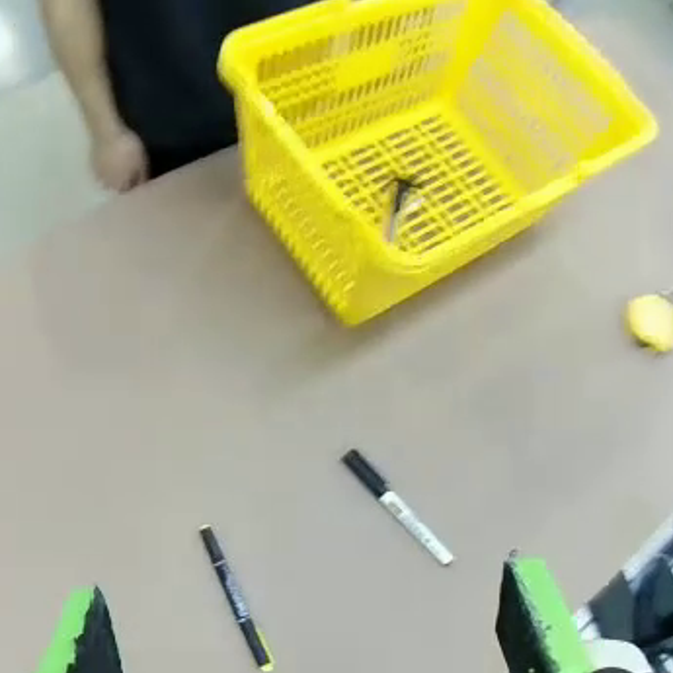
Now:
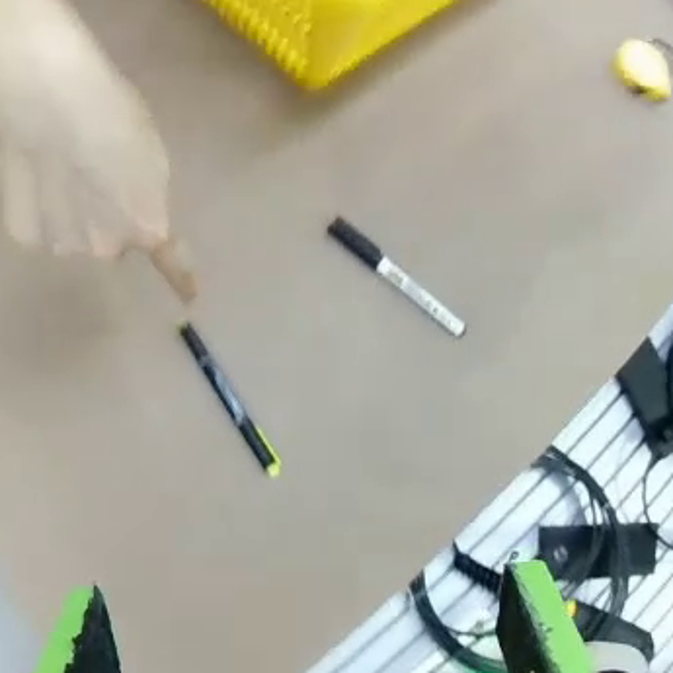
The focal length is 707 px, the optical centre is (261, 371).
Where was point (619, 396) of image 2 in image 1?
[589, 623]
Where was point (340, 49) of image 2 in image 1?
[377, 298]
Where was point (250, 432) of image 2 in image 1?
[250, 631]
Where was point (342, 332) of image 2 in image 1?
[344, 551]
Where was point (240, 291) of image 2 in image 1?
[260, 503]
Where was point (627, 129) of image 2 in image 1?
[628, 381]
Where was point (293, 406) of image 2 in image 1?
[292, 611]
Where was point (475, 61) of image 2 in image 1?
[497, 310]
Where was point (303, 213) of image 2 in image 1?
[323, 442]
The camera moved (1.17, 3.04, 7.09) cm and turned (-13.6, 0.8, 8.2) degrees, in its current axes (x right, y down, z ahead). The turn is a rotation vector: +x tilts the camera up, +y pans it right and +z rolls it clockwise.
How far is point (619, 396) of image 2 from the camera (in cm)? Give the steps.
In image 1: (589, 623)
Lens distortion: too large to triangulate
Depth ≈ 71.5 cm
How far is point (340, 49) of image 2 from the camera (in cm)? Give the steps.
In image 1: (377, 298)
Lens distortion: too large to triangulate
Depth ≈ 49.4 cm
